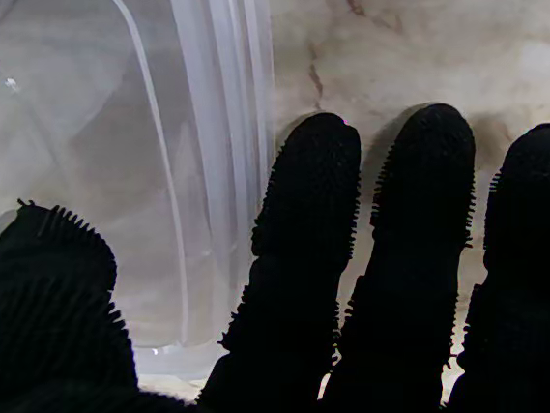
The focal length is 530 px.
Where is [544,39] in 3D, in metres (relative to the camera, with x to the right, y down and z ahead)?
(0.051, -0.032, 0.093)

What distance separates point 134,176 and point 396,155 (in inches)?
2.42

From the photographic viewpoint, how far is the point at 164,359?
191mm

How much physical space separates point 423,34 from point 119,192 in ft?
0.26

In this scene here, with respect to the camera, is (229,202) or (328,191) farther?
(229,202)

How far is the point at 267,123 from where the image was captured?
11.4cm

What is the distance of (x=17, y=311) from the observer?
81 millimetres

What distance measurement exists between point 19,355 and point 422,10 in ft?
0.27

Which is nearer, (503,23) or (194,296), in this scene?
(503,23)

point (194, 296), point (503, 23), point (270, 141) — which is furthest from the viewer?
point (194, 296)

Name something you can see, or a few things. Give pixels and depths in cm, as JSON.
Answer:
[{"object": "lid", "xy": [44, 39], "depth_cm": 10.7}]

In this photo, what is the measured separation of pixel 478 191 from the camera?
119mm

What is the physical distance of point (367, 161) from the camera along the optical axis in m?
0.12

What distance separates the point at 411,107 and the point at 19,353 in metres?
0.08

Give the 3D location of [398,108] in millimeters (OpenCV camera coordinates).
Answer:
(26, -21, 108)

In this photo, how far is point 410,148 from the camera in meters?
0.10

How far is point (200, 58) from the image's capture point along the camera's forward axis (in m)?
0.11

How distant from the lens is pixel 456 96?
0.10m
